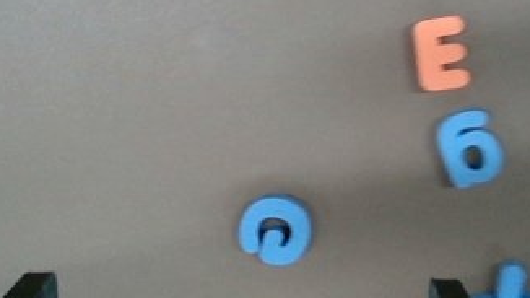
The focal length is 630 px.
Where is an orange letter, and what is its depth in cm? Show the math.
Pixel: (434, 54)
Endpoints: (437, 17), (445, 89)
Size in pixels = sqrt((445 - 437)^2 + (89 - 17)^2) = 72 px
Physical size: about 3.2 cm
Depth = focal length * physical size / size in pixels = 630 * 3.2 / 72 = 28.0 cm
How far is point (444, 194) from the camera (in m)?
0.290
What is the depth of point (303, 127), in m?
0.293
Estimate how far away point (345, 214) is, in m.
0.295
